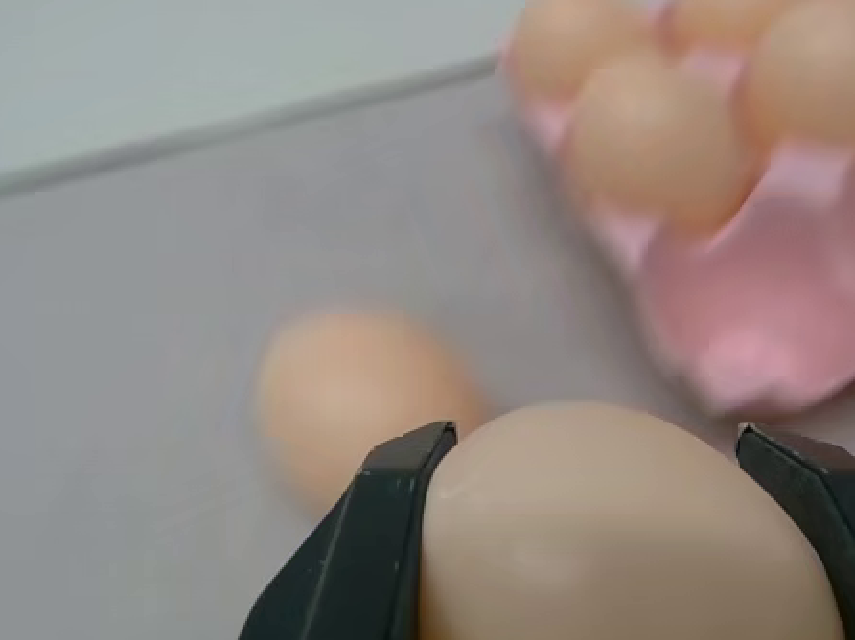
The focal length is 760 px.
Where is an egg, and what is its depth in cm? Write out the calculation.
Position in the image: (353, 382)
Edge pixels: (266, 442), (439, 343)
Apparent size = sqrt((439 - 266)^2 + (442 - 343)^2) = 199 px
Physical size ≈ 3.6 cm
Distance from the camera = focal length * physical size / apparent size = 760 * 3.6 / 199 = 13.7 cm
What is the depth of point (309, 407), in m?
0.131
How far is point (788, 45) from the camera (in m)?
0.169
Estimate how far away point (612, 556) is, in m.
0.069
